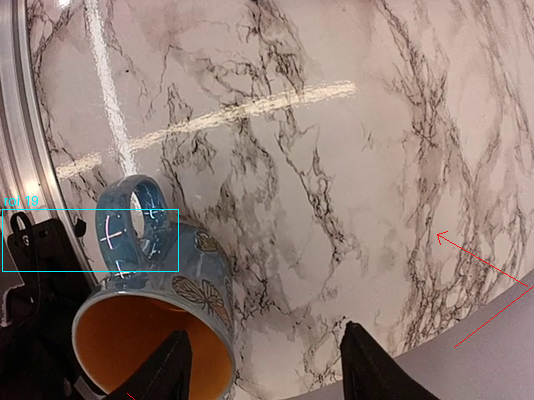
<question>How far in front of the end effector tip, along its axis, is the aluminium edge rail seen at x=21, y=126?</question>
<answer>5.3 inches</answer>
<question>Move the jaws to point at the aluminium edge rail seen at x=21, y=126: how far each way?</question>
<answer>8.4 inches left, 2.4 inches up</answer>
